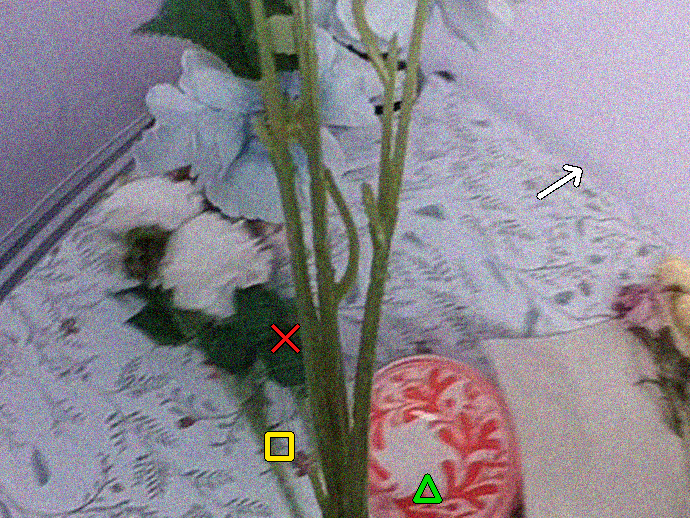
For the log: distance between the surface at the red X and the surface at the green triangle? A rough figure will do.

About 134 millimetres.

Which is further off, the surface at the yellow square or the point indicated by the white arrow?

The point indicated by the white arrow.

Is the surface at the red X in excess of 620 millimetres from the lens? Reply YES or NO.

NO.

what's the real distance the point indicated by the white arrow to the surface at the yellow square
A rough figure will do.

About 477 millimetres.

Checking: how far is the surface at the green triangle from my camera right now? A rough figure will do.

About 305 millimetres.

